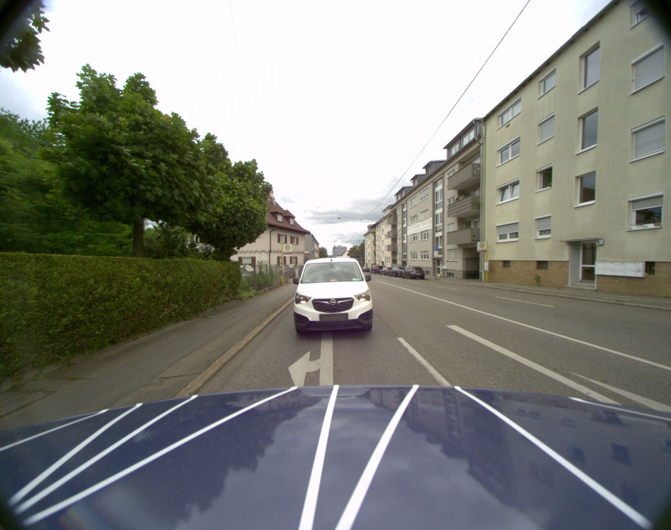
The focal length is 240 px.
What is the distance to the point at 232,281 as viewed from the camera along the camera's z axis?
9062 mm

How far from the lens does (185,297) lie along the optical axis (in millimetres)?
5986

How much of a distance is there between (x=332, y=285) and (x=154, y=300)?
3.91m

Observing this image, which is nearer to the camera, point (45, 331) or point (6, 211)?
point (45, 331)

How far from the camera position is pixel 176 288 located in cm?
558

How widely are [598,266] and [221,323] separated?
651 inches

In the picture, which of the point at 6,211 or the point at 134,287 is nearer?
the point at 134,287

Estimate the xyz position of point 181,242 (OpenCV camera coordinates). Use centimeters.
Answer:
(-717, -117, 1090)

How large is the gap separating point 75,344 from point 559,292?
18.0 meters

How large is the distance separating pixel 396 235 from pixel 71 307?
45.0 m

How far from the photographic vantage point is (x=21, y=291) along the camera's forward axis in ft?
9.36

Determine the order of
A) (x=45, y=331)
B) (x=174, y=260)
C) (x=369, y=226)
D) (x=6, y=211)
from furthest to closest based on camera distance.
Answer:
1. (x=369, y=226)
2. (x=174, y=260)
3. (x=6, y=211)
4. (x=45, y=331)

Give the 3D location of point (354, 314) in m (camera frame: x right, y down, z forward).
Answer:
(0.37, 0.99, 4.93)

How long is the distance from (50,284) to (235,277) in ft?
19.9

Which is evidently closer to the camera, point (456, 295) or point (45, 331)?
point (45, 331)

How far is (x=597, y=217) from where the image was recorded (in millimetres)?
11345

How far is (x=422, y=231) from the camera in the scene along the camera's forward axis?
109ft

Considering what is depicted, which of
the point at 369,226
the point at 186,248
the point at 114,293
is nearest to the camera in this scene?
the point at 114,293

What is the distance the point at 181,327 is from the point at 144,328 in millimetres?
1401

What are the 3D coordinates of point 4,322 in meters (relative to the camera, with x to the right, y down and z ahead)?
(-3.77, 0.62, 2.68)

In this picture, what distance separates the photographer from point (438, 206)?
95.5ft

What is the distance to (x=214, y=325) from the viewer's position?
21.2 ft

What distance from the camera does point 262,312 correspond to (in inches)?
332
